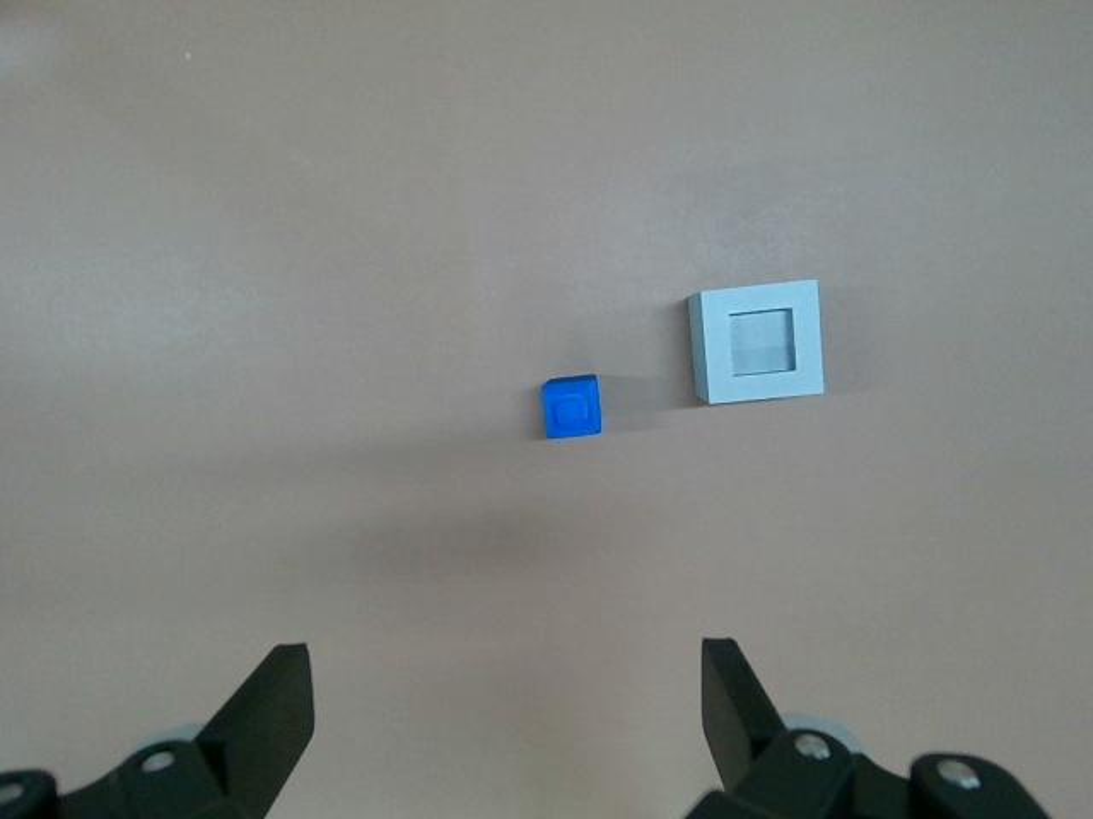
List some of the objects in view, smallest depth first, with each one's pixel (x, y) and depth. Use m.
light blue square block: [760, 342], 0.532 m
blue cube: [571, 405], 0.536 m

